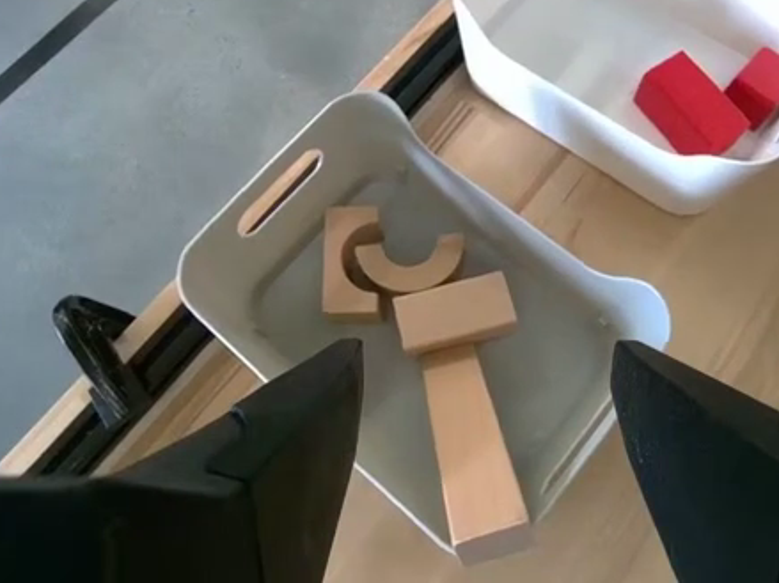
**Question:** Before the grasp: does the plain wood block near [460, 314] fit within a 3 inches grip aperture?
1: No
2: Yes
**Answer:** 2

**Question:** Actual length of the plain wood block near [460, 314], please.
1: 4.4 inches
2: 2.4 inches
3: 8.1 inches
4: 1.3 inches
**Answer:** 2

